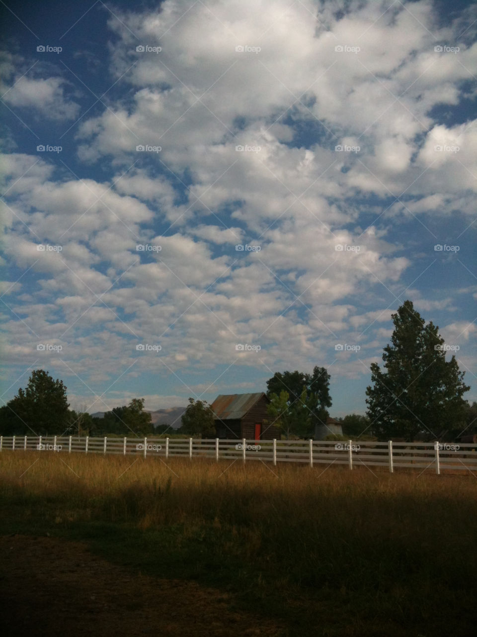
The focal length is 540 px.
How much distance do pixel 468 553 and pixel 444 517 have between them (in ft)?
6.19

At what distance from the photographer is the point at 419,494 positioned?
10.7 meters

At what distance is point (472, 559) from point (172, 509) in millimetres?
5741

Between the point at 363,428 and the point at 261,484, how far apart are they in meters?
57.9

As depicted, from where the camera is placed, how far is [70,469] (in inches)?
695

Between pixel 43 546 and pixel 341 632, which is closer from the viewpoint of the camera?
pixel 341 632

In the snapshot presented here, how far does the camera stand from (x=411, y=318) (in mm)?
44750

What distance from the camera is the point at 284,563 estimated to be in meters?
6.88

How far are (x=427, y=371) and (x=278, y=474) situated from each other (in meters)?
30.4

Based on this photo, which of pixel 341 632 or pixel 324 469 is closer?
pixel 341 632

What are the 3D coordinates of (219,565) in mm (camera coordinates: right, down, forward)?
(-245, 3231, 7059)

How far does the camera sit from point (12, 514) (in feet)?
36.6

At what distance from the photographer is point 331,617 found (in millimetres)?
5262

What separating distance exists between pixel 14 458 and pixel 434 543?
22.6m

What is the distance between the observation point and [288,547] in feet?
24.0

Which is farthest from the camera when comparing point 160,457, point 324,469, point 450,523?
point 160,457

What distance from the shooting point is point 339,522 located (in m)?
7.54

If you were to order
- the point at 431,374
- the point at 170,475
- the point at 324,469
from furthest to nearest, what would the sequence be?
the point at 431,374
the point at 324,469
the point at 170,475

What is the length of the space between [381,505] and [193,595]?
4183 mm

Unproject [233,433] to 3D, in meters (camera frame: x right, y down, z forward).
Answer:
(-0.47, 10.29, 48.31)

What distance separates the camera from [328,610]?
17.9 ft

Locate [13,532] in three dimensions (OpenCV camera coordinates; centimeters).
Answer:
(-389, 370, 930)

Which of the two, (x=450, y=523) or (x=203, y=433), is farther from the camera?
(x=203, y=433)
